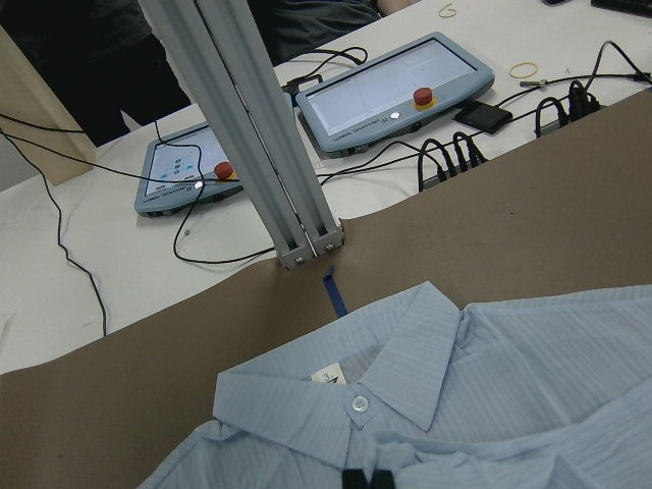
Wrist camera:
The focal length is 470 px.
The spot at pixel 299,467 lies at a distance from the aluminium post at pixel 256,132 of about 25.5 cm.
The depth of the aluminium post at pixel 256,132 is 37.2 cm.
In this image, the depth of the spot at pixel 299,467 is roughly 34.4 cm.
